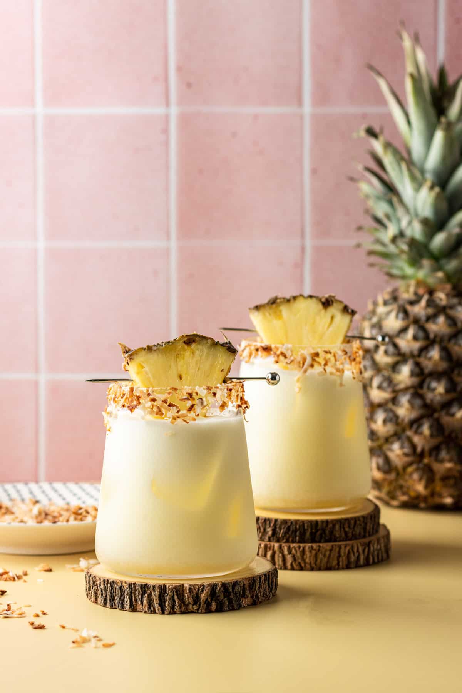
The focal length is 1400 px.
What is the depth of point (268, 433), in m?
0.887
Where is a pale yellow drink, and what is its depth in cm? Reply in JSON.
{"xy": [176, 495], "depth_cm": 75.0}
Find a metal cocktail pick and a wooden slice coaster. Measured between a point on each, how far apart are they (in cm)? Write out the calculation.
Metal cocktail pick: at (243, 379), depth ≈ 78.4 cm
Wooden slice coaster: at (183, 592), depth ≈ 75.9 cm
Gap across the image ≈ 11.9 cm
Depth gap = 78.4 - 75.9 = 2.5 cm
Distance = √(gap across the image² + depth gap²) = √(11.9² + 2.5²) = 12.2 cm
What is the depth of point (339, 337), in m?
0.909
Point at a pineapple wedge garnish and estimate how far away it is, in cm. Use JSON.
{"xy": [180, 362], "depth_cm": 75.8}
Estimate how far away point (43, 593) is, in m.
0.820
